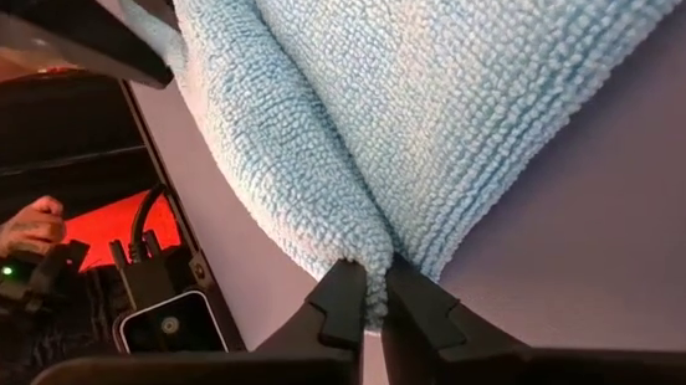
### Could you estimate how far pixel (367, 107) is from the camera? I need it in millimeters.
Roughly 107 millimeters.

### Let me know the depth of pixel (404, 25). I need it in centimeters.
Roughly 9.4 centimeters.

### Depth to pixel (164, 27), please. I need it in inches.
Roughly 5.8 inches.

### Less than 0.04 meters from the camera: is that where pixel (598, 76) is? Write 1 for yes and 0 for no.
0

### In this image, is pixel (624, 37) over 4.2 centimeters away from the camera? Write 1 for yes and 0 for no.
1

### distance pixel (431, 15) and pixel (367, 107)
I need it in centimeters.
Roughly 2.8 centimeters.

